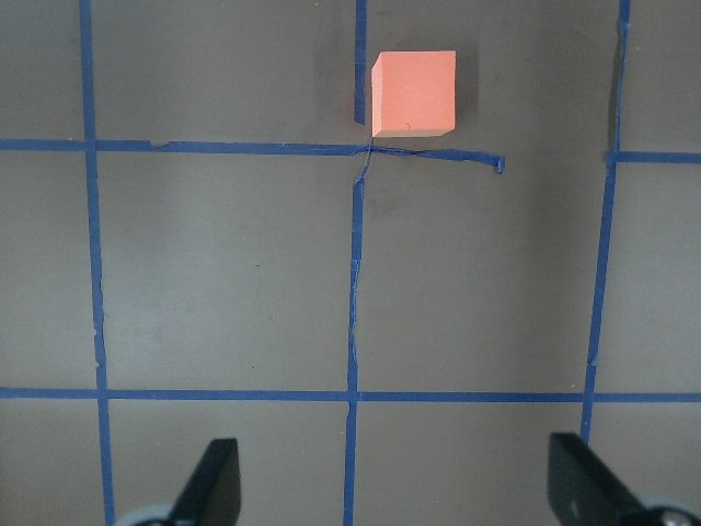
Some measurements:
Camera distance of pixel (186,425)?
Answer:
50.3 cm
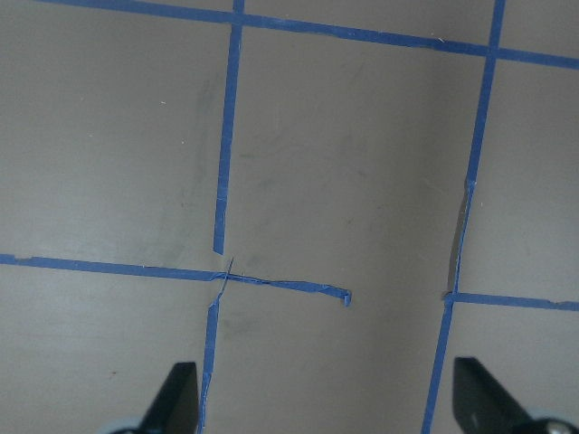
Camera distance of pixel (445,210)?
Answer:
41.2 cm
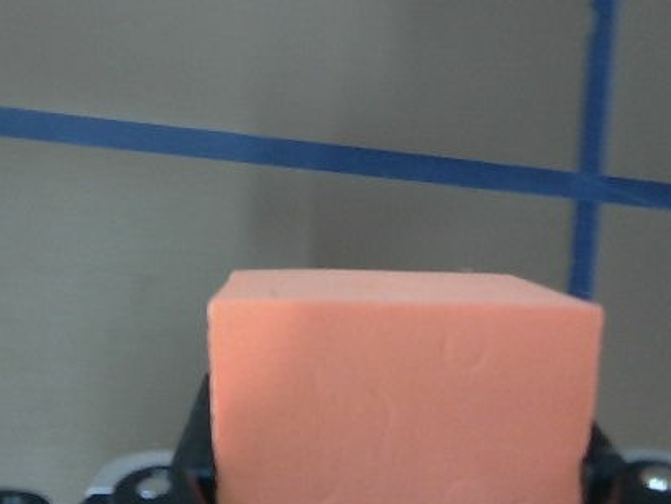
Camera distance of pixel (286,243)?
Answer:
26.3 cm
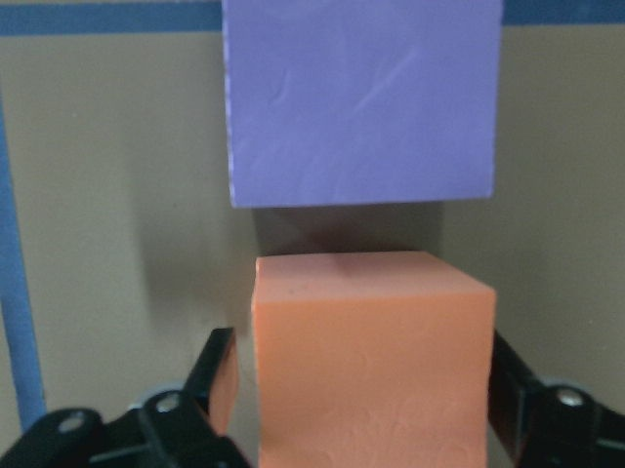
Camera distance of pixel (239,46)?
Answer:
9.2 cm
